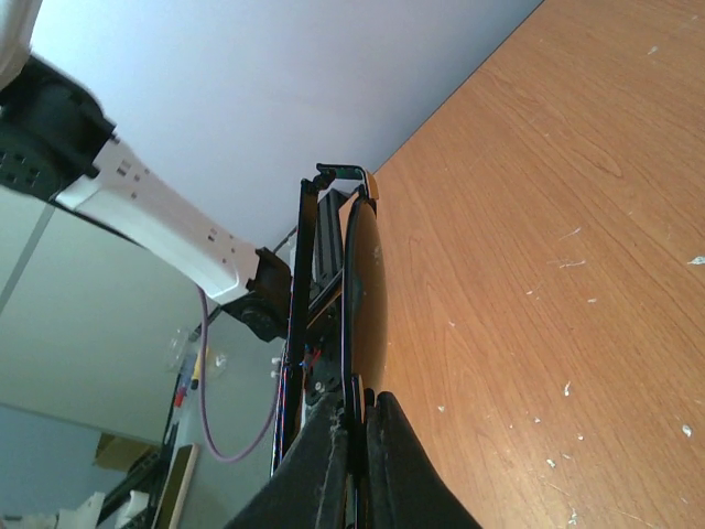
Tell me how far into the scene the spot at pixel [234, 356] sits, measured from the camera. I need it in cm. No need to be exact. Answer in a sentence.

The spot at pixel [234, 356] is at a depth of 80 cm.

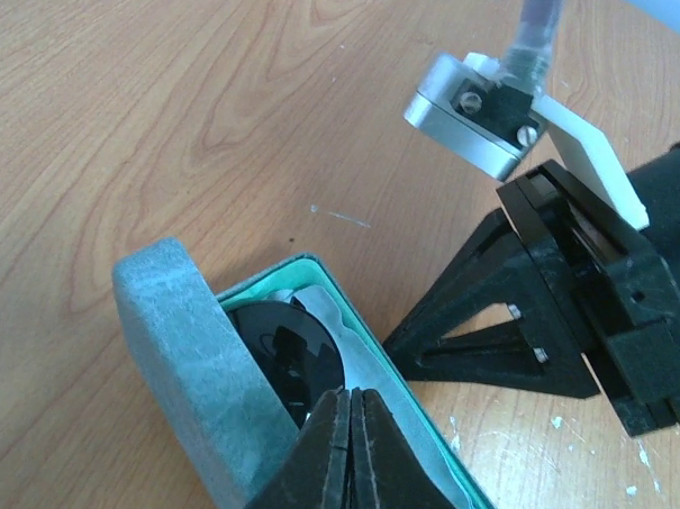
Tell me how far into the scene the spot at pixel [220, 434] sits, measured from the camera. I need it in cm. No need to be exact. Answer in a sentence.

The spot at pixel [220, 434] is at a depth of 9 cm.

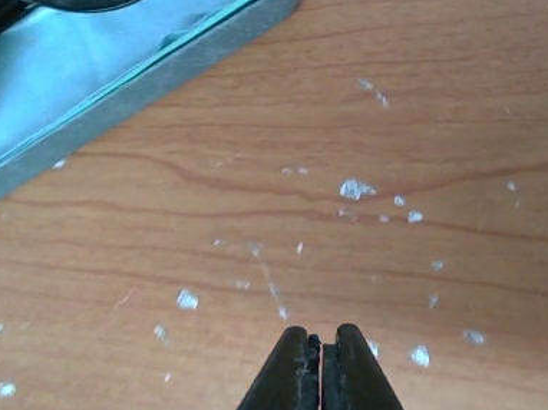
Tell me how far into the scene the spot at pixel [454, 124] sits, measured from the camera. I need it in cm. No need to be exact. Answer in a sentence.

The spot at pixel [454, 124] is at a depth of 14 cm.

